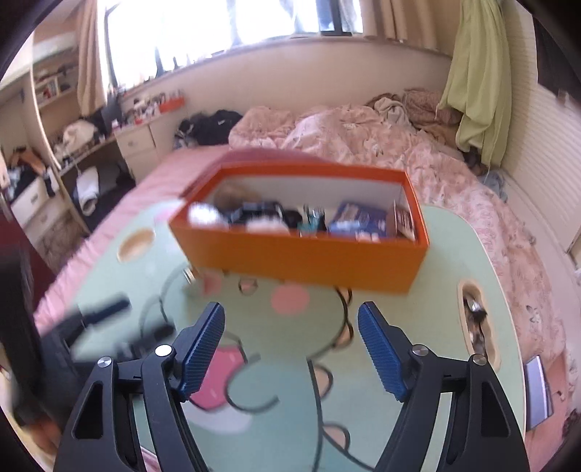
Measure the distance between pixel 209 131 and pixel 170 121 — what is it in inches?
13.54

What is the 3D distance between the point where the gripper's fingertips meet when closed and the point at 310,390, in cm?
8.5

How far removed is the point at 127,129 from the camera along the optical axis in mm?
1104

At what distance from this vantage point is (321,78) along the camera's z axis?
41.03 inches

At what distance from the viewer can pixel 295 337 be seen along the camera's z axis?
18.3 centimetres

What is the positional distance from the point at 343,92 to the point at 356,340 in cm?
136.6

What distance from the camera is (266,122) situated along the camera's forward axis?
112.8 centimetres

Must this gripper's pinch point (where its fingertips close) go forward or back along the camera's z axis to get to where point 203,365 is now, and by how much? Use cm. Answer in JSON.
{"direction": "back", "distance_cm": 5.5}

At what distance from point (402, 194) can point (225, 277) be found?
0.766 ft

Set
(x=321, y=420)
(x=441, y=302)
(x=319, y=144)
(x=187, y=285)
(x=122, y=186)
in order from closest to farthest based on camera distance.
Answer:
(x=321, y=420)
(x=441, y=302)
(x=187, y=285)
(x=319, y=144)
(x=122, y=186)

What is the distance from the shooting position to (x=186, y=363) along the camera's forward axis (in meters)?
0.06

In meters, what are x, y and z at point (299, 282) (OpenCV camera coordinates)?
(0.011, 0.039, 0.224)

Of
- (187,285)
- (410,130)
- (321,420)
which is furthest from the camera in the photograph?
(410,130)

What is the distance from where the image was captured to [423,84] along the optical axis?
845mm

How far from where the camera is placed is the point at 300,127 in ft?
2.36

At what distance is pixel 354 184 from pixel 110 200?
1.76 metres

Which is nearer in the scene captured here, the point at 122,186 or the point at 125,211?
the point at 125,211

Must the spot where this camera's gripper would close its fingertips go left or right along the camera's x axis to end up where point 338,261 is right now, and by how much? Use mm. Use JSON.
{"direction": "right", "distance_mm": 42}

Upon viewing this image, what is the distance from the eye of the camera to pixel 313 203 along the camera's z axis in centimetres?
29.4

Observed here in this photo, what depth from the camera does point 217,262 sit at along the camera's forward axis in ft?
0.78

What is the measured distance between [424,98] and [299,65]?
2.463 feet

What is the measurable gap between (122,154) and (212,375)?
180.6cm

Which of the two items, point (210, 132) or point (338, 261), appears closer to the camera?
point (338, 261)

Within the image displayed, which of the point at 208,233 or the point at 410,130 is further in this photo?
the point at 410,130

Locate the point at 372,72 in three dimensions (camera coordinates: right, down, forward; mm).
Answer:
(486, -997, 921)

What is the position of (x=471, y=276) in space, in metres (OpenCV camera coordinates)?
(0.211, 0.037, 0.188)

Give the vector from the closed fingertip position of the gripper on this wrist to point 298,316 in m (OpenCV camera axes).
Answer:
(0.008, 0.031, 0.069)
